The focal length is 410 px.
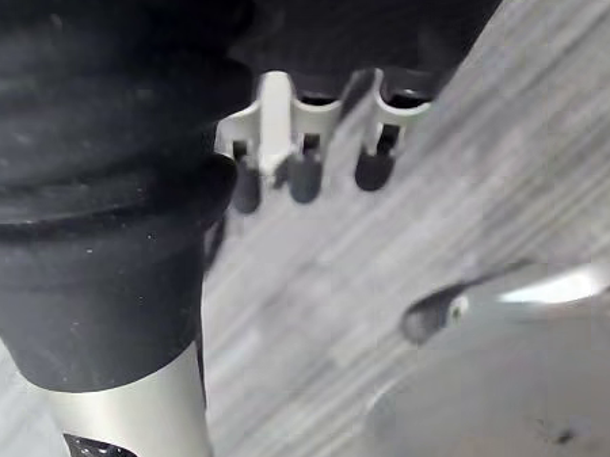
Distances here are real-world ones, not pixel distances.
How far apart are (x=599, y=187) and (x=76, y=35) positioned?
590 mm

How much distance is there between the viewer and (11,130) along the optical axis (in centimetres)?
4.3

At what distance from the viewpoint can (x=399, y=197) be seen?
1.868ft

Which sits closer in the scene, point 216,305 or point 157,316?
point 157,316

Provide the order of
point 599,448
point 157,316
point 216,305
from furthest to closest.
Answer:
1. point 216,305
2. point 599,448
3. point 157,316

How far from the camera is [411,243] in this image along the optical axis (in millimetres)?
556

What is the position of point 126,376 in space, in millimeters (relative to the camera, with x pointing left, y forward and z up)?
(31, 68, -26)

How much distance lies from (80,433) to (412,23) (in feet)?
0.36

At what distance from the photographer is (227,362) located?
2.022 ft

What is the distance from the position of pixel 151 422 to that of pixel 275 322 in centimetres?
53.1

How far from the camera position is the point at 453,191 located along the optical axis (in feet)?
1.80

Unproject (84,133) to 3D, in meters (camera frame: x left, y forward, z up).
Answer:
(0.024, 0.045, 0.011)

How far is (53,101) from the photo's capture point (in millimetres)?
42

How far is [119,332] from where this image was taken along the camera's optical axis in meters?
0.06

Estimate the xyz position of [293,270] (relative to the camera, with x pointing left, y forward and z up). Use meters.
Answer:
(0.017, 0.602, -0.062)

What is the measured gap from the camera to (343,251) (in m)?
0.58

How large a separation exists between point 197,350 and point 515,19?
0.62 metres

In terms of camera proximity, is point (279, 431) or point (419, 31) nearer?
point (419, 31)

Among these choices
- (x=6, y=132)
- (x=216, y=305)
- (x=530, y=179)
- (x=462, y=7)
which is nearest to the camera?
(x=6, y=132)

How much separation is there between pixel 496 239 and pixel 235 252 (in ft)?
1.20

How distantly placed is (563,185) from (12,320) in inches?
22.81

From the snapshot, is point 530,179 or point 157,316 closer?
point 157,316

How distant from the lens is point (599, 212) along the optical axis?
499 mm
